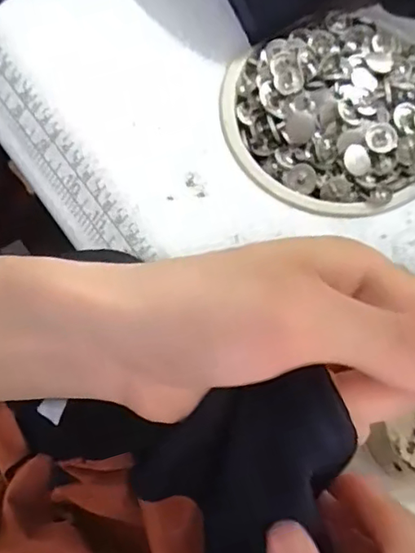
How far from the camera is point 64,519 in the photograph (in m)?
0.319

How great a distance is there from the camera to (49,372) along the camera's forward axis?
0.645ft

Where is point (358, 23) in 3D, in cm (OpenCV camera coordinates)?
(7.8, -12.7, 32.4)

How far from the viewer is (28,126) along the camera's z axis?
31.5cm

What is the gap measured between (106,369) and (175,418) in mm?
32

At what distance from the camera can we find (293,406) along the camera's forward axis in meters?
0.176

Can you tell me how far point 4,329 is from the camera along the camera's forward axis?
193mm

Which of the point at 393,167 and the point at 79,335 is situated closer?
the point at 79,335

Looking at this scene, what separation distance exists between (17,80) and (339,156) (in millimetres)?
174

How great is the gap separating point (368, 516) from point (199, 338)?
9.4 cm

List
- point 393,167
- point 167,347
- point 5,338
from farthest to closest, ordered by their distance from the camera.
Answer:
point 393,167 → point 5,338 → point 167,347

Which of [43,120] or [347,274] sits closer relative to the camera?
[347,274]

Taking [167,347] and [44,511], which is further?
[44,511]

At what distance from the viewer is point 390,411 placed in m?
0.178

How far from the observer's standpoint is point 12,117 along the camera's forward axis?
324mm

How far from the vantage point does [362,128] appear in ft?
0.972

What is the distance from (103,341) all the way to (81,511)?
202 mm

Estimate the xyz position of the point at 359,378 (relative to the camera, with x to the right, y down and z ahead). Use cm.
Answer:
(5.0, 3.4, 17.9)

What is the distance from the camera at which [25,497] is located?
323 millimetres

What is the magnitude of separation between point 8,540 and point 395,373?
265 millimetres

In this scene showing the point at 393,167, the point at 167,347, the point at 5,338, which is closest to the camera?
the point at 167,347

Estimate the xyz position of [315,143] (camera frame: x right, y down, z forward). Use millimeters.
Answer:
(53, -62, 295)

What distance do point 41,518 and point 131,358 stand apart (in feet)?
0.670
